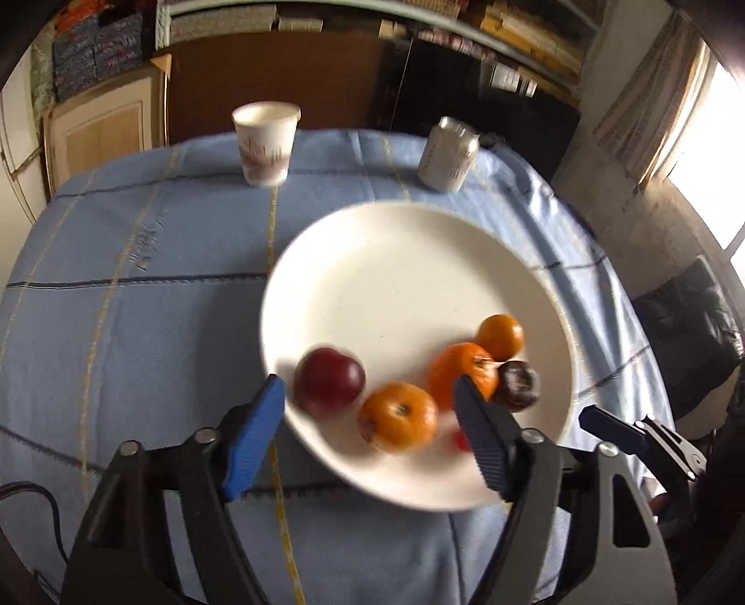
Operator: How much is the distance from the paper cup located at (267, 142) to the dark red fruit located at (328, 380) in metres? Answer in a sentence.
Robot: In the real scene, the paper cup located at (267, 142) and the dark red fruit located at (328, 380) are separated by 0.243 m, point to point.
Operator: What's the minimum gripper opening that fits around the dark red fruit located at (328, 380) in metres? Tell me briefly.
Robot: The dark red fruit located at (328, 380) measures 0.040 m across.
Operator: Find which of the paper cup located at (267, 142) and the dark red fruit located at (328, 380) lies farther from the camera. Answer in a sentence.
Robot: For the paper cup located at (267, 142) versus the dark red fruit located at (328, 380), the deeper object is the paper cup.
